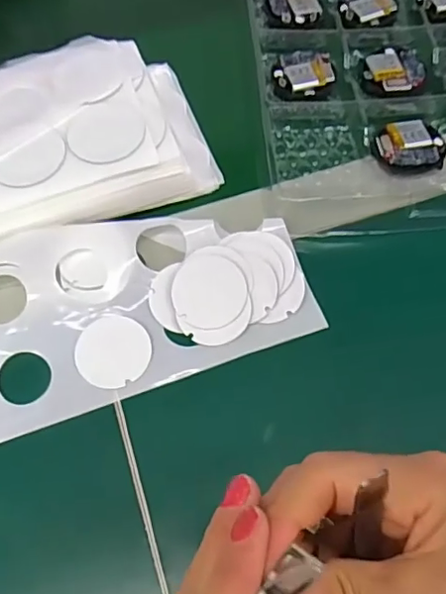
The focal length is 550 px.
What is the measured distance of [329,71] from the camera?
1.238 feet

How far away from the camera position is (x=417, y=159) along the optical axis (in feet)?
1.10

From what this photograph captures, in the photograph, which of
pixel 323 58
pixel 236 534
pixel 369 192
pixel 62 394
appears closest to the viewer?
pixel 236 534

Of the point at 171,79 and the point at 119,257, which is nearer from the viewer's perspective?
the point at 119,257

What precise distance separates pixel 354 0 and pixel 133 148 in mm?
217

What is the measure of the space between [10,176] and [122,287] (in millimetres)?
87

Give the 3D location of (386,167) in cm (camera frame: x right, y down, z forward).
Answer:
(9.8, -7.7, 34.0)

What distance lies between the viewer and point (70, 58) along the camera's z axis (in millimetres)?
352

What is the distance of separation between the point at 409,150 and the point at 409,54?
91 mm

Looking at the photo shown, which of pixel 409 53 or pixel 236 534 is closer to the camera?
pixel 236 534

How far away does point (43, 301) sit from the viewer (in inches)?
11.91

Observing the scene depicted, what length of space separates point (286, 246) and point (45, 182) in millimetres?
139

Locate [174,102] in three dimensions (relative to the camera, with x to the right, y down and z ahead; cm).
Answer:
(-3.3, -13.1, 38.3)

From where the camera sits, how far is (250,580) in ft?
0.49

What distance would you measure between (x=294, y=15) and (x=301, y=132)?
10.5 cm

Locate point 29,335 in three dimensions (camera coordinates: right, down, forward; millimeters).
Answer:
(-105, 21, 297)

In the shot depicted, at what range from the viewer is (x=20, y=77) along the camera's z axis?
342mm

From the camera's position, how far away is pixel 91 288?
0.31 m

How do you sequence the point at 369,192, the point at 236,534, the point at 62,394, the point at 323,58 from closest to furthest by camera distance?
the point at 236,534 → the point at 62,394 → the point at 369,192 → the point at 323,58

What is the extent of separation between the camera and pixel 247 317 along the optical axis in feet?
0.98

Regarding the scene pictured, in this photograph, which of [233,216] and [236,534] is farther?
[233,216]

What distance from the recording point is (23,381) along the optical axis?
29.0 centimetres

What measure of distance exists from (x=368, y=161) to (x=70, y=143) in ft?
0.57
